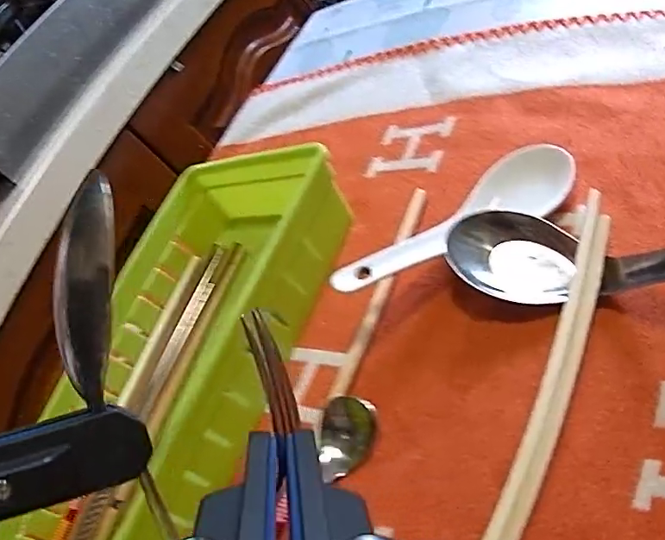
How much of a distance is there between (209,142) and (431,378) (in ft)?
1.402

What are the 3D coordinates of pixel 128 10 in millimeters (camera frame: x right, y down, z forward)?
(-216, -291, 501)

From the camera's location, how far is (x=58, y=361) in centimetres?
40.7

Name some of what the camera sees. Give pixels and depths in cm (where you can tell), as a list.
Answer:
- tray [277,197]
- fork [272,370]
- steel ladle-spoon [518,254]: 20.4 cm
- white ceramic spoon [492,197]: 22.9 cm

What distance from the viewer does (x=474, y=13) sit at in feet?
1.166

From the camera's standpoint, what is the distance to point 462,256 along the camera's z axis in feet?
0.693

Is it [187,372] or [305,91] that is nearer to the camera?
[187,372]

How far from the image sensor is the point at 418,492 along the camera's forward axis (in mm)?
178

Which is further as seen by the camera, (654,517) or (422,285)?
(422,285)

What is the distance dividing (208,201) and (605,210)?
23.9cm

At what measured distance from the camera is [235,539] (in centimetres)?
8.1

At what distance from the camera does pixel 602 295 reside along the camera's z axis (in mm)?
184

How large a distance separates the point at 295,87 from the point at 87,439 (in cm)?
36.5

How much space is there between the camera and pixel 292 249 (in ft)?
0.796

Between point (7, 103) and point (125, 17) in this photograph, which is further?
point (125, 17)

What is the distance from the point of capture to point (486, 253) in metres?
0.209

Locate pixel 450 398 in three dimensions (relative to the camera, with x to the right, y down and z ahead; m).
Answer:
(0.046, 0.048, 0.195)

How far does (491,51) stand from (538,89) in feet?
0.199
